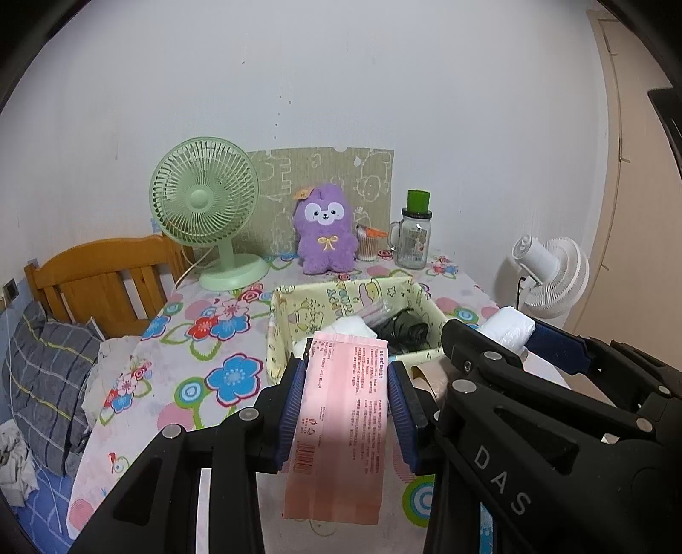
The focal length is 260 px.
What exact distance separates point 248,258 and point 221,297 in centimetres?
14.8

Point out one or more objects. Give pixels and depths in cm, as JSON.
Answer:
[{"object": "pink packet", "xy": [341, 409], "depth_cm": 10.4}]

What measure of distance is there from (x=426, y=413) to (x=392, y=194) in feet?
2.197

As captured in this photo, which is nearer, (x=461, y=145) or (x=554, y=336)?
(x=554, y=336)

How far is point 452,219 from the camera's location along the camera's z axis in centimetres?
71.4

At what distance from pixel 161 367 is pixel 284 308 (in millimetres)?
225

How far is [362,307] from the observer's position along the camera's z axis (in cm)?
36.2

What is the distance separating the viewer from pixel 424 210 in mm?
549

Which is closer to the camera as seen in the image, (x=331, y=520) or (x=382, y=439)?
(x=331, y=520)

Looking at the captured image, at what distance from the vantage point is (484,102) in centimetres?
52.8

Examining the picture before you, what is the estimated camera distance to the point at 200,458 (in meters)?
0.061

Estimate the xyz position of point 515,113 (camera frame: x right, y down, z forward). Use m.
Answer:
(0.547, -0.590, 0.543)

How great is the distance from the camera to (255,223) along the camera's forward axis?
644 millimetres

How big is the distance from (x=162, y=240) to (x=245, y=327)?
41.3cm

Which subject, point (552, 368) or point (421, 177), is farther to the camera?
point (421, 177)

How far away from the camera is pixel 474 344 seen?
100 mm

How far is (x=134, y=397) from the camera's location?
266 millimetres

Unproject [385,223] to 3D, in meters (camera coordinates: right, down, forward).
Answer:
(0.116, -0.206, 0.696)
